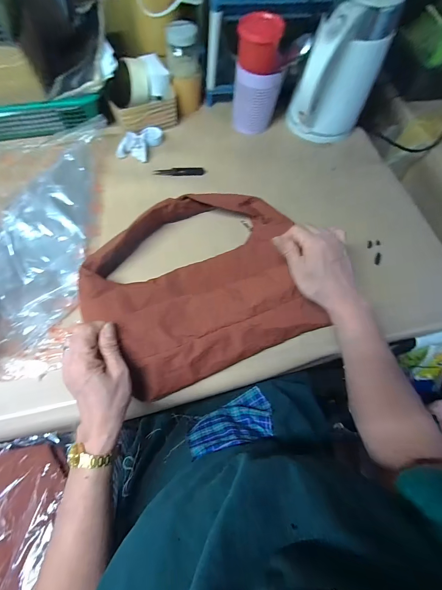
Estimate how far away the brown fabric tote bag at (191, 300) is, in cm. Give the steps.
Edges: (81, 317), (292, 226)
True size ≈ 34.0 cm
Size in pixels = √((292 − 81)² + (317 − 226)²) = 230 px
Focal length ≈ 280 px
Depth = focal length × true size / size in pixels = 280 × 34.0 / 230 = 41.4 cm
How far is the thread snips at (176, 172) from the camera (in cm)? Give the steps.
Edges: (154, 172), (205, 171)
True size ≈ 10.6 cm
Size in pixels = √((205 − 154)² + (172 − 171)²) = 51 px
Depth = focal length × true size / size in pixels = 280 × 10.6 / 51 = 58.2 cm
